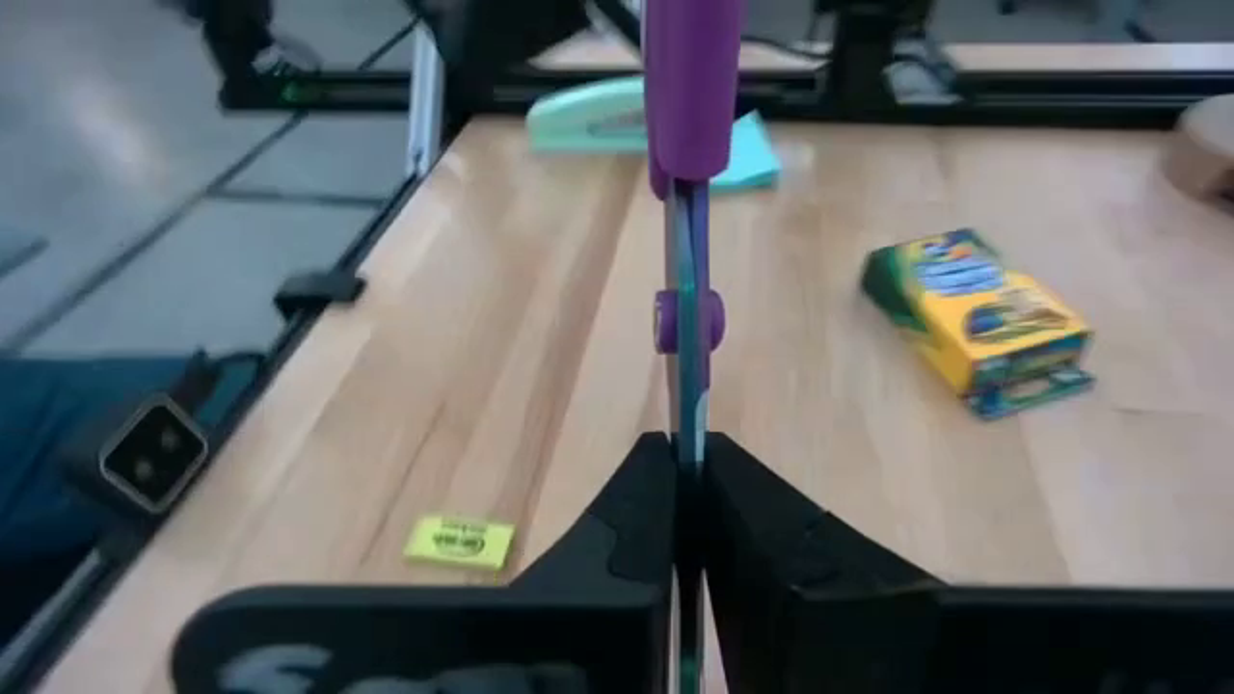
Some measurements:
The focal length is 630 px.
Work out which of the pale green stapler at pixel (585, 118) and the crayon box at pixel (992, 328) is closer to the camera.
the crayon box
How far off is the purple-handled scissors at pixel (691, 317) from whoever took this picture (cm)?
approx. 8.9cm
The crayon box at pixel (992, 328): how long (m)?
approx. 0.114m
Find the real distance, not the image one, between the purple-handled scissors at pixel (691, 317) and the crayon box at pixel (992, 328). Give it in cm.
approx. 29.4cm
